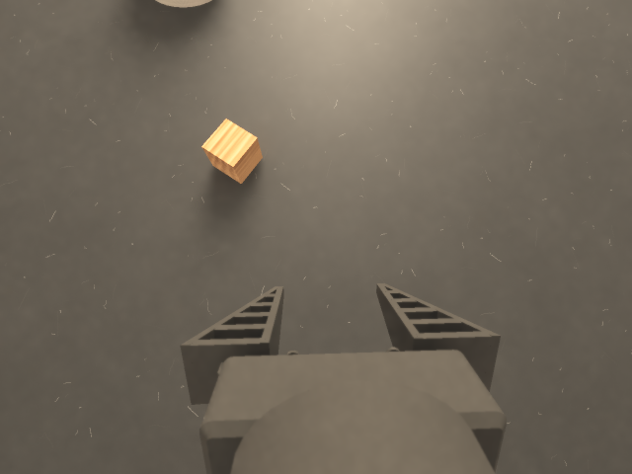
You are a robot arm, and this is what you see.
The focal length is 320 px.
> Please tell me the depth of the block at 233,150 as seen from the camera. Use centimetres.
It's about 26.8 centimetres away.
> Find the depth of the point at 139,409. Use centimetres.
It's about 24.5 centimetres away.
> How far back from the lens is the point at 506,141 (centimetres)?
Roughly 31.6 centimetres.
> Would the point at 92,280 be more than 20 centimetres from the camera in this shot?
Yes
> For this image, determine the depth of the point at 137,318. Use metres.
Looks like 0.262 metres.
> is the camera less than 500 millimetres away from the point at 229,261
Yes
